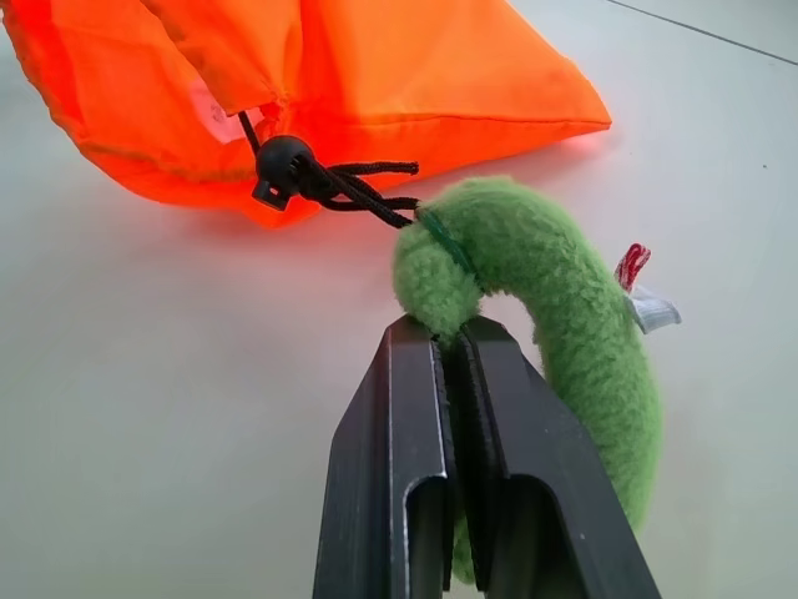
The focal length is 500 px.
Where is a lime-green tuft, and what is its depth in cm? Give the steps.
Position in the image: (528, 250)
Endpoints: (426, 205), (660, 428)
Size in pixels = sqrt((660 - 426)^2 + (428 - 205)^2) = 323 px
True size ≈ 5.9 cm
Depth = focal length * true size / size in pixels = 500 * 5.9 / 323 = 9.1 cm
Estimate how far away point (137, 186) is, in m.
0.169
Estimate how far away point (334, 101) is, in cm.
15.7
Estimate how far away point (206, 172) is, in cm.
16.4
